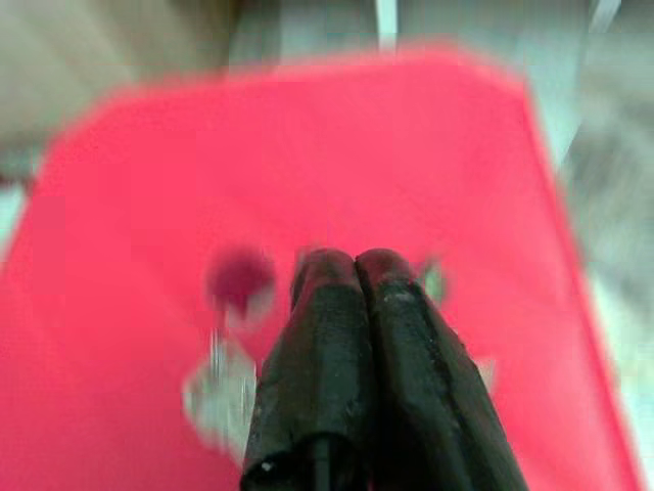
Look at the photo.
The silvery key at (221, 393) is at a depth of 14.3 centimetres.
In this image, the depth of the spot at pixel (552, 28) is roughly 80.6 centimetres.
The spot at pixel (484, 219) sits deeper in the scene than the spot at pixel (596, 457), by 3.8 centimetres.
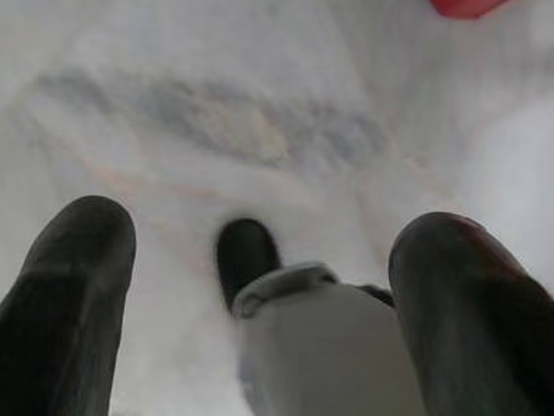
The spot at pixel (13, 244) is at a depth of 60.7 centimetres.
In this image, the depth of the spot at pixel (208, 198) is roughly 62.5 centimetres.
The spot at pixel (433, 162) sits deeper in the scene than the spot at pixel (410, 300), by 55.3 centimetres.
